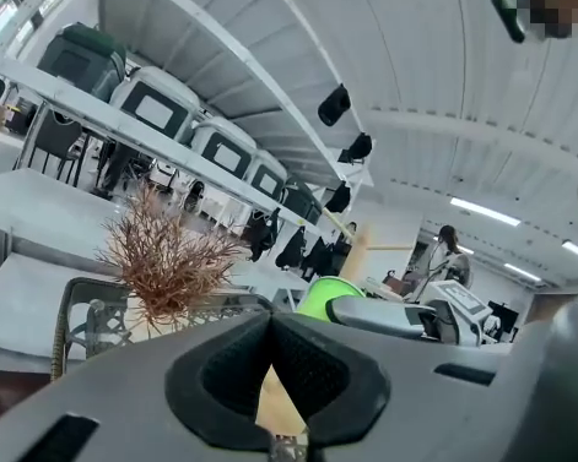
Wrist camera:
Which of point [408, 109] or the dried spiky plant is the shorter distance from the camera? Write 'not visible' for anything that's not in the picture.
the dried spiky plant
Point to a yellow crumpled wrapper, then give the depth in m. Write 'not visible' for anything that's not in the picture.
not visible
